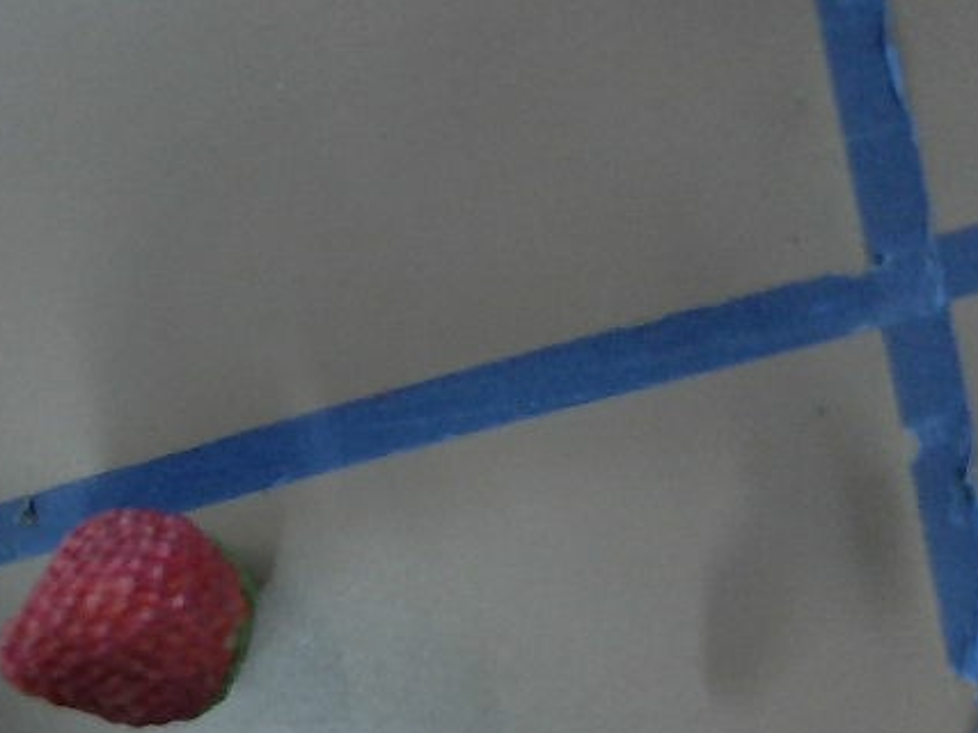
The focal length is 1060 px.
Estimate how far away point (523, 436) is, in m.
0.163
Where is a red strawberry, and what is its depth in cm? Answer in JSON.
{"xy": [131, 633], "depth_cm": 15.4}
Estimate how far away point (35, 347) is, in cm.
16.7
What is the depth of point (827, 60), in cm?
15.1
